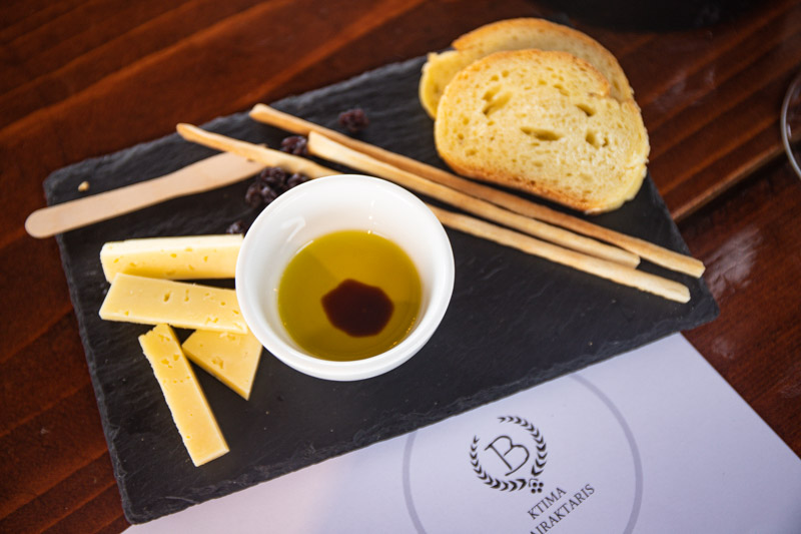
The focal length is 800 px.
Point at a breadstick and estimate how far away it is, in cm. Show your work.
Pixel: (487, 192)
Endpoints: (254, 108), (703, 269)
Span in pixels = √((703 - 254)² + (269 - 108)²) = 477 px
Physical span ≈ 18.6 cm
Depth = focal length × physical span / span in pixels = 800 × 18.6 / 477 = 31.2 cm
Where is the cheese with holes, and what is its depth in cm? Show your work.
Pixel: (172, 305)
Endpoints: (106, 296), (241, 314)
Span in pixels = √((241 - 106)² + (314 - 296)²) = 136 px
Physical span ≈ 4.9 cm
Depth = focal length × physical span / span in pixels = 800 × 4.9 / 136 = 28.8 cm
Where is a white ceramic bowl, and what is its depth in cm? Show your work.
Pixel: (328, 218)
Endpoints: (236, 285), (447, 240)
Span in pixels = √((447 - 236)² + (285 - 240)²) = 216 px
Physical span ≈ 7.3 cm
Depth = focal length × physical span / span in pixels = 800 × 7.3 / 216 = 27.0 cm
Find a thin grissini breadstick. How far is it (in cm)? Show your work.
Pixel: (503, 235)
Endpoints: (186, 131), (687, 296)
Span in pixels = √((687 - 186)² + (296 - 131)²) = 527 px
Physical span ≈ 20.2 cm
Depth = focal length × physical span / span in pixels = 800 × 20.2 / 527 = 30.7 cm
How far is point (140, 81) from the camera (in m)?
0.335
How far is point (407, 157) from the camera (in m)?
0.321
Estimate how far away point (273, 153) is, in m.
0.312
